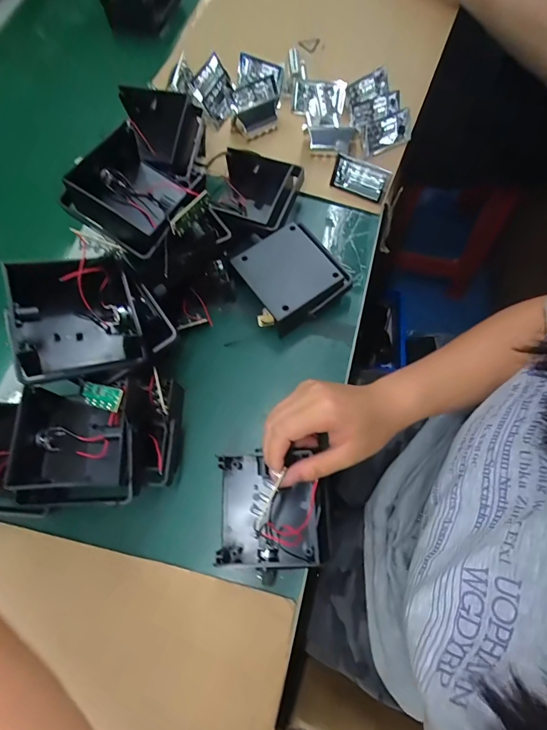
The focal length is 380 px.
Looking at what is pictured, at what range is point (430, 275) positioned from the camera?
1.073 meters

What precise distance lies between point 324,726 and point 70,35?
1140mm

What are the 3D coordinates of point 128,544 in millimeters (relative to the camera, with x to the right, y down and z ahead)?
(-126, 156, 330)

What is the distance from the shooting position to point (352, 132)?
45.1cm

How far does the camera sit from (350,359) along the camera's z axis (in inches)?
15.13

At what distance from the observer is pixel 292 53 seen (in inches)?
19.33

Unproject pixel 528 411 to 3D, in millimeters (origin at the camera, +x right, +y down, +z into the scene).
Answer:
(181, 33, 270)

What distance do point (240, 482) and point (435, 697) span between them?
19.4 cm

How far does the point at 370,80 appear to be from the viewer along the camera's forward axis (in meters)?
0.491

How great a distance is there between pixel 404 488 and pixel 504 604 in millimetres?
223

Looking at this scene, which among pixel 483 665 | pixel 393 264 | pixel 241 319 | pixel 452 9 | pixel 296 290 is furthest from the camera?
pixel 393 264

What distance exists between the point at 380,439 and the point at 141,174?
0.329m

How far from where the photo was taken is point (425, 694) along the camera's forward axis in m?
0.213

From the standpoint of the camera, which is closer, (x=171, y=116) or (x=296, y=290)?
(x=296, y=290)

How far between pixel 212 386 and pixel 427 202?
0.942m

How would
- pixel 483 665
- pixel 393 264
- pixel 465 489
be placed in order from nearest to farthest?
pixel 483 665
pixel 465 489
pixel 393 264

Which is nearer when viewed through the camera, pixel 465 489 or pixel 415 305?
pixel 465 489

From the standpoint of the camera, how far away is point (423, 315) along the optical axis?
3.743 ft

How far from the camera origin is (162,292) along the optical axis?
351mm

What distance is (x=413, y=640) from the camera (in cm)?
24.6

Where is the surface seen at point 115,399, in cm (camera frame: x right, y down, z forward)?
(-12.1, 2.6, 29.2)

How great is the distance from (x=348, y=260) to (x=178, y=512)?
0.309m

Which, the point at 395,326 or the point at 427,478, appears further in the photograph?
the point at 395,326
